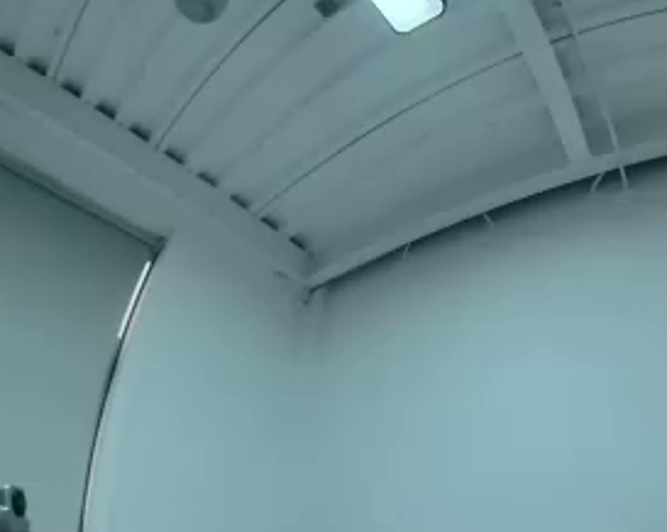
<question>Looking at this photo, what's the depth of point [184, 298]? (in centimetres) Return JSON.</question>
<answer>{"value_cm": 223.4}</answer>
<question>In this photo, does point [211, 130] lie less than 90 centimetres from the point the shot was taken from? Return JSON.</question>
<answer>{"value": false}</answer>
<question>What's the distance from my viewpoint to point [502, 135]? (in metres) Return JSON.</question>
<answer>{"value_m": 1.841}</answer>
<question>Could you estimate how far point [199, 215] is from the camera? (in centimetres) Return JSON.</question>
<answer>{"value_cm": 245.6}</answer>
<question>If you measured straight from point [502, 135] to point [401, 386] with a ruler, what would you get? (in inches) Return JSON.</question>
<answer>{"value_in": 55.1}</answer>
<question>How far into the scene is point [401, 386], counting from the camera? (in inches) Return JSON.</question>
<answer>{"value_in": 71.2}</answer>
